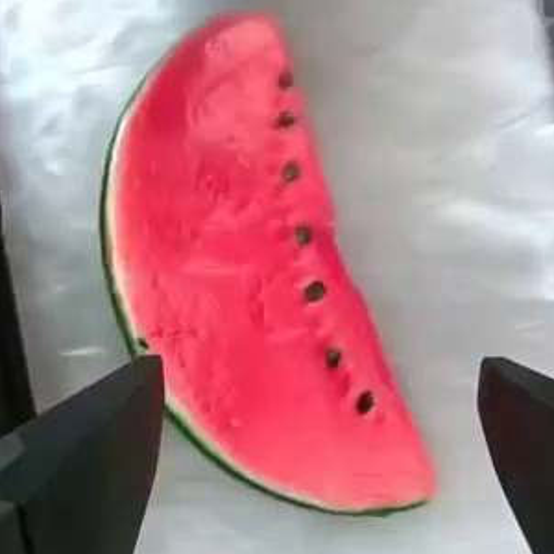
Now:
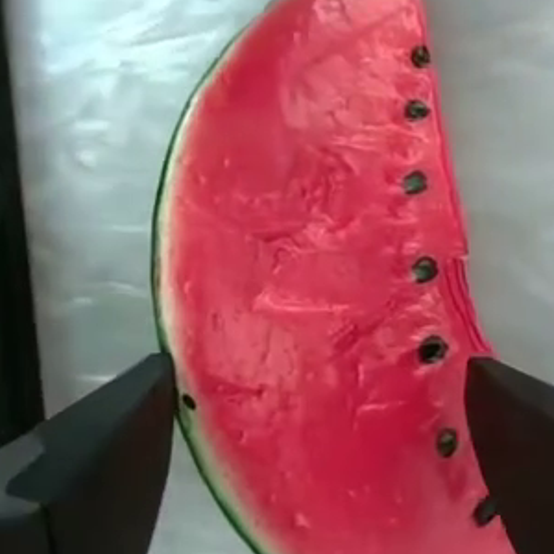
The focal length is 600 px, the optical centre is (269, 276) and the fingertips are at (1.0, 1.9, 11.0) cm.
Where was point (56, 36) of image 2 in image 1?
[17, 68]
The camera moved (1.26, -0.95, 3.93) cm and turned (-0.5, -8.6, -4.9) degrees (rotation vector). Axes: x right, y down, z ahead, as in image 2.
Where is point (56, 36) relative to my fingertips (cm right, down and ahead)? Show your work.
In image 1: (17, 68)
Lens distortion: small
With the camera's turn undone = (17, 68) rotated by (0.5, 8.6, 4.9) degrees = (134, 56)
Disparity in x = 134 - 56 = 78 px
Pixels from centre = 134 - 269 = -135 px
Depth = (focal length × move right - pixels from centre × move ahead) / disparity = (600 × 1.26 - (-135) × 3.93) / 78 = (756 - (-530.55)) / 78 = 1286.55 / 78 = 16.5 cm
Right of the camera = (x - centre x) × depth / focal length = (56 - 269) × 16.5 / 600 = -5.9 cm
Down from the camera = (y - centre y) × depth / focal length = (36 - 276) × 16.5 / 600 = -6.6 cm
Offset = (right, down, depth) - fingertips = (-5.9, -6.6, 16.5) - (1.0, 1.9, 11.0) = (-6.9, -8.5, 5.5) cm
Between the fingers? no
